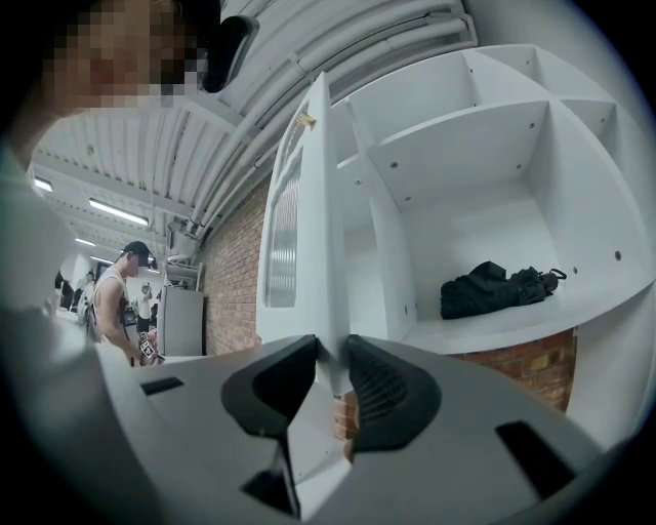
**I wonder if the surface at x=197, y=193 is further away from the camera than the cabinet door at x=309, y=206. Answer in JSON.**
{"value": true}

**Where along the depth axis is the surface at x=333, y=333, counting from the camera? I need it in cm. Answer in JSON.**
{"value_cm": 11}

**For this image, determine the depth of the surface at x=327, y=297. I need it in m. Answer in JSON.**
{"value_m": 0.11}

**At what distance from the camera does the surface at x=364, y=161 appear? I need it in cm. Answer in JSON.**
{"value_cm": 23}

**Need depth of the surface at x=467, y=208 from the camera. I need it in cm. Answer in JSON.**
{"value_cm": 31}

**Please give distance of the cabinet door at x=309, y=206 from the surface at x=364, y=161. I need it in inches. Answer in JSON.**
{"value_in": 6}

